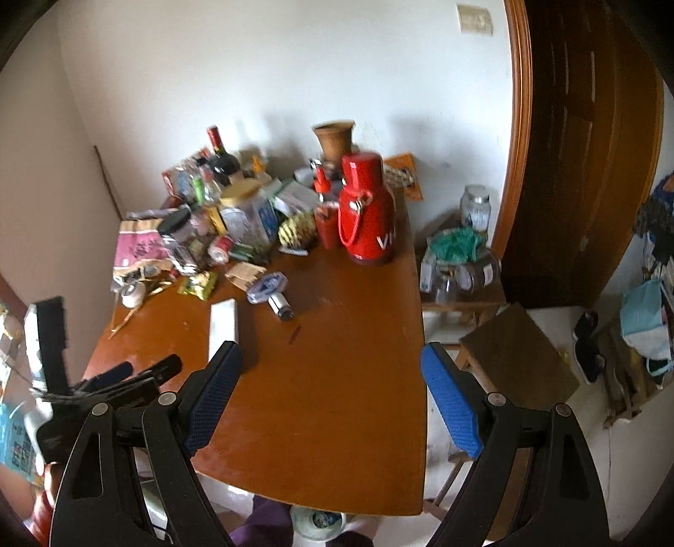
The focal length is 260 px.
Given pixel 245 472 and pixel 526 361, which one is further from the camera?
pixel 526 361

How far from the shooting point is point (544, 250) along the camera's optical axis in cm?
126.0

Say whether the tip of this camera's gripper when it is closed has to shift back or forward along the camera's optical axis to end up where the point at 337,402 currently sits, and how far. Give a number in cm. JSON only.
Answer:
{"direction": "forward", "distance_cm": 18.4}

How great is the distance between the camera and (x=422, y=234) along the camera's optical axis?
821 millimetres

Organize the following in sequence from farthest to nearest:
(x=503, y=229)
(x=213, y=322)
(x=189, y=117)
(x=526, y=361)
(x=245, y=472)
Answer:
(x=503, y=229), (x=189, y=117), (x=526, y=361), (x=213, y=322), (x=245, y=472)

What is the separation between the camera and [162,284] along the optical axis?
564 millimetres

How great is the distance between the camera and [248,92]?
0.55m

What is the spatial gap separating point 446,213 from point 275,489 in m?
0.82

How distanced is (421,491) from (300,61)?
857 millimetres

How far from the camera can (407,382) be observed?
0.31 meters

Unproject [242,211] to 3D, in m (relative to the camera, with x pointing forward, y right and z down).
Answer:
(0.494, -0.180, -0.135)

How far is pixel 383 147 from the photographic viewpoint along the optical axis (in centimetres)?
63.9

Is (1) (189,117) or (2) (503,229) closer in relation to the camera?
(1) (189,117)

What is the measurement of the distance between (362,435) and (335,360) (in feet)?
0.39

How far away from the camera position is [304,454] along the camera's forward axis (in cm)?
26.8

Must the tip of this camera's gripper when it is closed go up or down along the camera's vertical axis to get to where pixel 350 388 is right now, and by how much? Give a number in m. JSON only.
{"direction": "down", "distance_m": 0.111}

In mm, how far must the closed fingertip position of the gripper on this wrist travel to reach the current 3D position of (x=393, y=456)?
224

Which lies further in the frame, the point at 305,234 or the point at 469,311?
the point at 469,311

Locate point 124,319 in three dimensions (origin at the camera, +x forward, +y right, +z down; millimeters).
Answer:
(501, -526, 107)

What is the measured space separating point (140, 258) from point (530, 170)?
180.0cm

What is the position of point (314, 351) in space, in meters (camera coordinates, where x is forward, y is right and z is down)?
(0.376, -0.024, 0.110)

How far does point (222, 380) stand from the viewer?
3.60 inches

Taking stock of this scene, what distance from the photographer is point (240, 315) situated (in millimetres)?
454

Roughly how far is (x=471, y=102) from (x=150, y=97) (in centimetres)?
96.6

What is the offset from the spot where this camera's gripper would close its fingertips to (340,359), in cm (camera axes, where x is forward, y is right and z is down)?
(23.0, 1.2, 8.1)

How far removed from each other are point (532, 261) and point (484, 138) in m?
1.17

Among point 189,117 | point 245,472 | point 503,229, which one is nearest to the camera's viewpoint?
point 245,472
